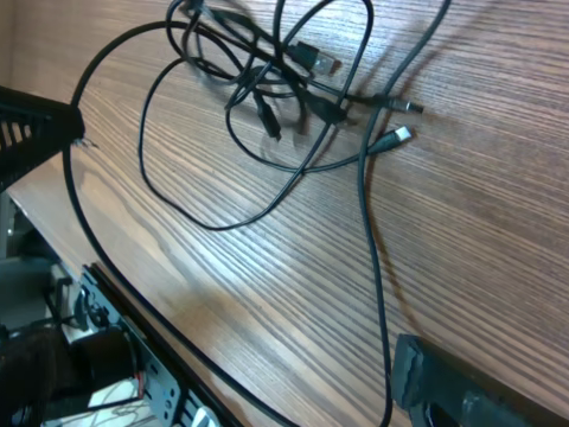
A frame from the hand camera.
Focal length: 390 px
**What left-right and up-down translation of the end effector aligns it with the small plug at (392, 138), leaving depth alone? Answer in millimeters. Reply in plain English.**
Needs 103 mm to the right and 13 mm up to point at the small plug at (392, 138).

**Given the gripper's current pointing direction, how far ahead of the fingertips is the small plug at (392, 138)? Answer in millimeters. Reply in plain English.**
Roughly 171 mm.

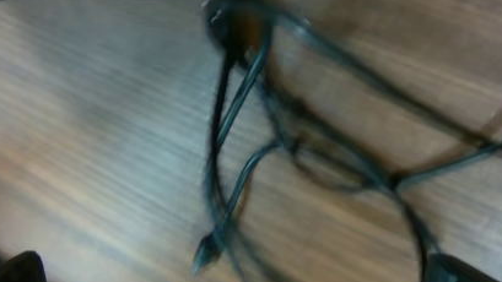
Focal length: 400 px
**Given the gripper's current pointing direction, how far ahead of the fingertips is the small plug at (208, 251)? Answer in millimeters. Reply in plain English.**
Roughly 92 mm.

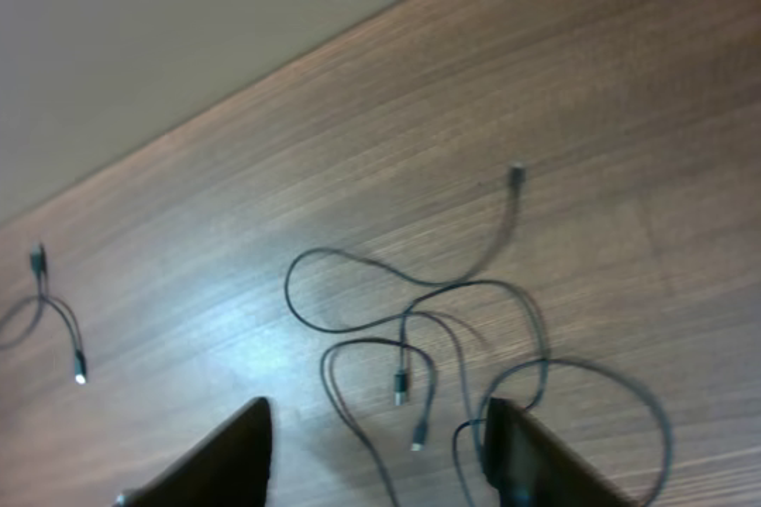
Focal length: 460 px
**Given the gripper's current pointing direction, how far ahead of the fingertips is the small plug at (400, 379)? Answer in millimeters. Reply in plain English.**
Roughly 283 mm.

